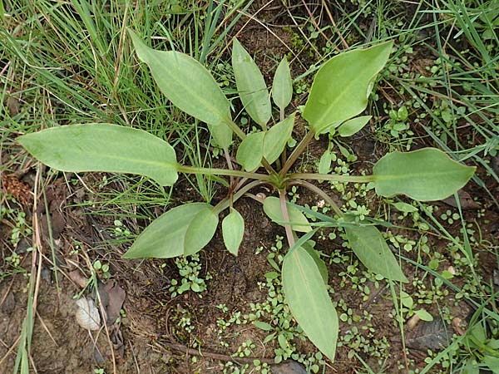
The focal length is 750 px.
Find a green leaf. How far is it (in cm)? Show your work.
Pixel: (104, 150)
Endpoints: (17, 139), (175, 160)
Size in the image = √((175 − 17)² + (160 − 139)²) = 159 px
Real size ≈ 12.3 cm
Distance = focal length × real size ÷ size in the image = 750 × 12.3 ÷ 159 = 58.0 cm
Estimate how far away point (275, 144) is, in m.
0.607
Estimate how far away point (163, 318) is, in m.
0.698
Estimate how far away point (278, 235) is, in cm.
68.7
